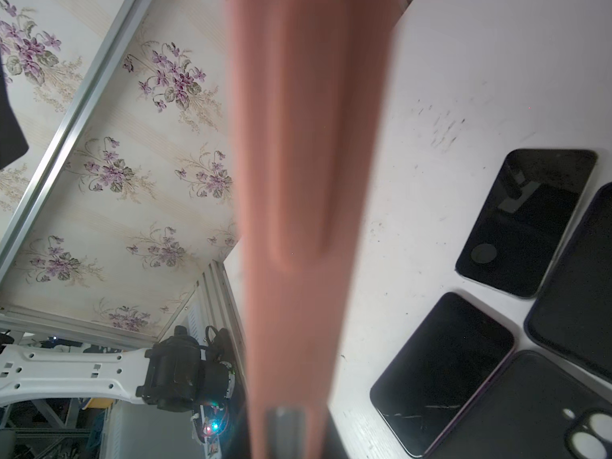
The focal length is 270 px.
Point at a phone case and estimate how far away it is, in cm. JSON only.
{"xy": [595, 313], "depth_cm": 21.4}
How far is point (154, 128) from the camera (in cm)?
55.2
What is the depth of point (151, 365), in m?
0.41
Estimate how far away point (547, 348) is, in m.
0.22
